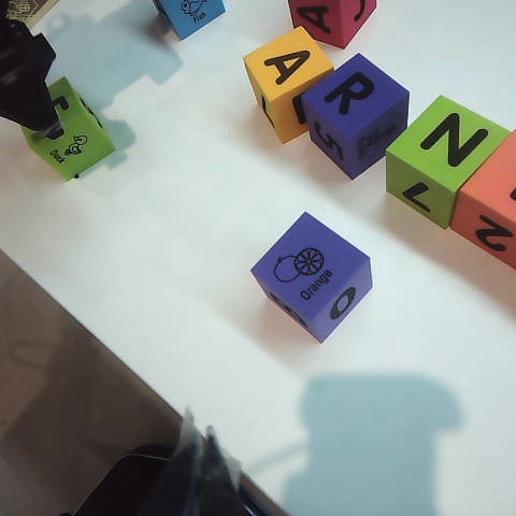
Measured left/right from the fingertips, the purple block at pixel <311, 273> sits 1.7 in to the right.
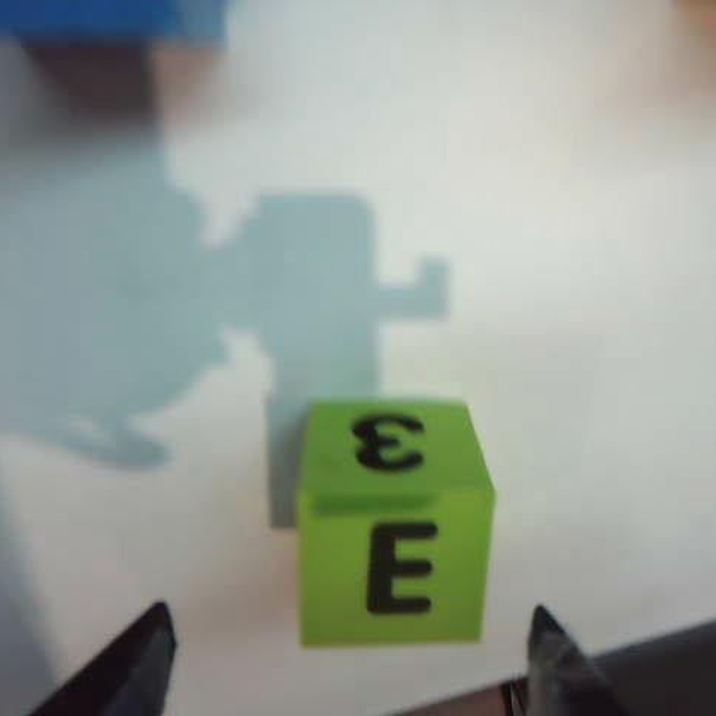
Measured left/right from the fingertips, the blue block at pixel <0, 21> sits 2.6 in to the left.
